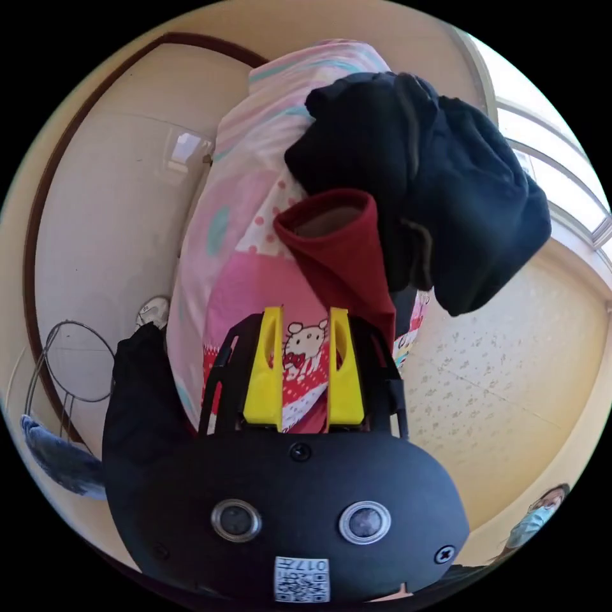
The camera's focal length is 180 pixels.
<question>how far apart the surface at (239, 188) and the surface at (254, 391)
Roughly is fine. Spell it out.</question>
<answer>two hundred three millimetres</answer>
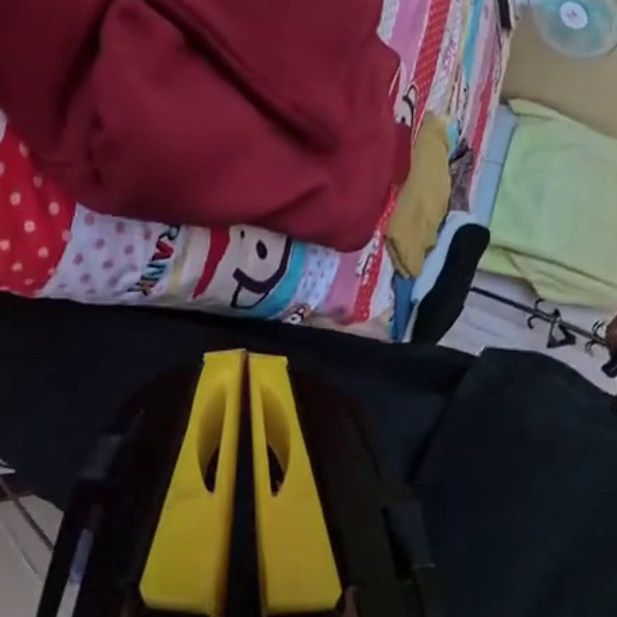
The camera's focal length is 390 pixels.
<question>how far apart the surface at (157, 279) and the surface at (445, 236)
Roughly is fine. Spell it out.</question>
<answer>seven hundred ninety-four millimetres</answer>
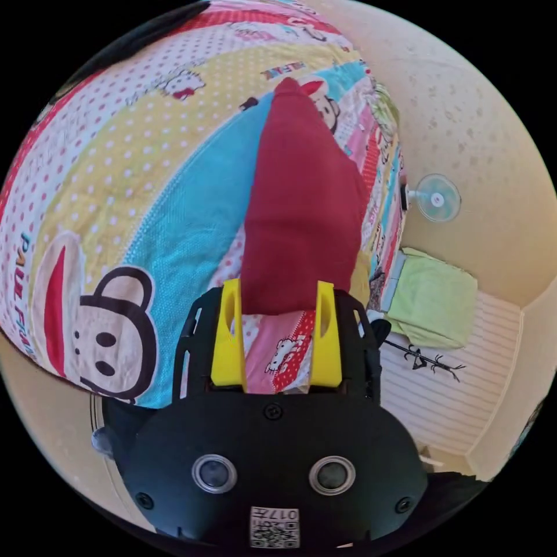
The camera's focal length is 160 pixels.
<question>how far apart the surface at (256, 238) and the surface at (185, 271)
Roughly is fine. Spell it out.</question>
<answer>ninety millimetres</answer>
